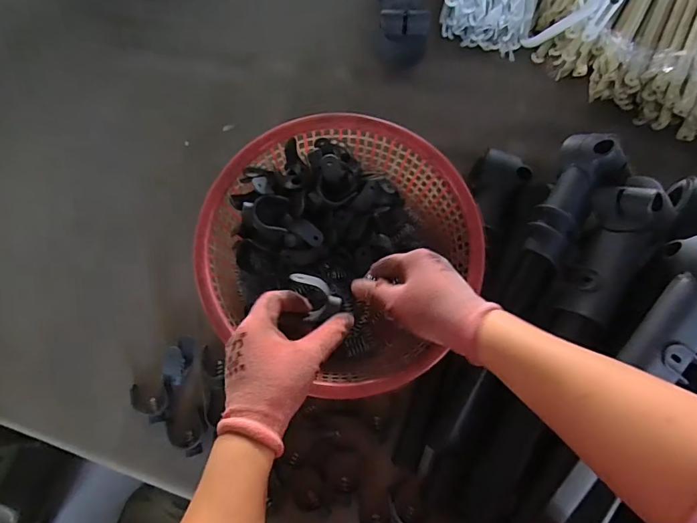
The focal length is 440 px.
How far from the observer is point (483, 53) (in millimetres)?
631

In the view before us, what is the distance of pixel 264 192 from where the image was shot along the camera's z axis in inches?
18.54

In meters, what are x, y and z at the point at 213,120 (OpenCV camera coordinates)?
(-0.187, -0.196, 0.604)

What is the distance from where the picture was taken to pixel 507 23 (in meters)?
0.589

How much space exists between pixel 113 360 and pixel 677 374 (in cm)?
58.4

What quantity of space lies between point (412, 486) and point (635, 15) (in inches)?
26.51

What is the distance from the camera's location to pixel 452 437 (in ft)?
1.466

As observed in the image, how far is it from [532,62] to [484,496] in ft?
1.887

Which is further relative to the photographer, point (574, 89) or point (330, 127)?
point (574, 89)

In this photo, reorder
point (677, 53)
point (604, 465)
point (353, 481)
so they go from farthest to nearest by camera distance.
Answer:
point (677, 53) > point (353, 481) > point (604, 465)

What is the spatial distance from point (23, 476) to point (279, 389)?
44.38 inches

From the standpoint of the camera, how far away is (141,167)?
0.578m

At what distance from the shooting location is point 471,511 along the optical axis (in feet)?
1.428

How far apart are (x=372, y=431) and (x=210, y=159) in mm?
401

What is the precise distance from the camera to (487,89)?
2.040 feet

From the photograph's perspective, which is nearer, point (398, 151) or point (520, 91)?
point (398, 151)

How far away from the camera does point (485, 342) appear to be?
336mm

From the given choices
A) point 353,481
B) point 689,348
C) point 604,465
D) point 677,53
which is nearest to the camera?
point 604,465

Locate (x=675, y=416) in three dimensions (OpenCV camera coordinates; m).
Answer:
(0.193, 0.091, 0.258)

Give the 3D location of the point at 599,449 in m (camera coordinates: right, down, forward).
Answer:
(0.168, 0.126, 0.291)

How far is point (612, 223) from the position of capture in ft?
1.520

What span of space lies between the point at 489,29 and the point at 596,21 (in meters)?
0.131

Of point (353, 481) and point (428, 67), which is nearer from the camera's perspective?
point (353, 481)
